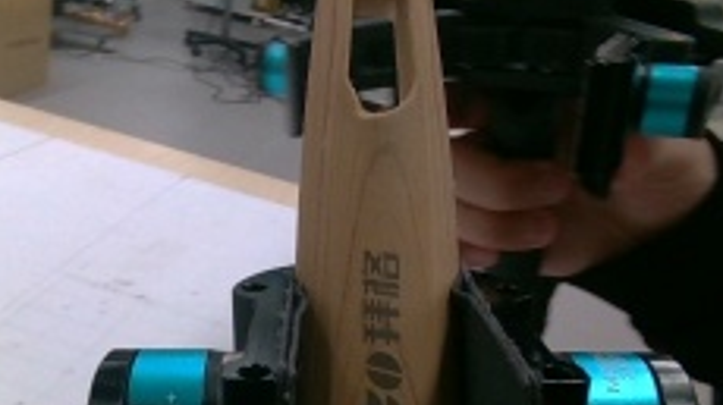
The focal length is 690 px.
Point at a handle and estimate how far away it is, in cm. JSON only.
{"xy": [381, 233], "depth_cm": 8.7}
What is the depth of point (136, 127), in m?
2.515
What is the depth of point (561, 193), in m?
0.240
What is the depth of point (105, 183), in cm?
52.3
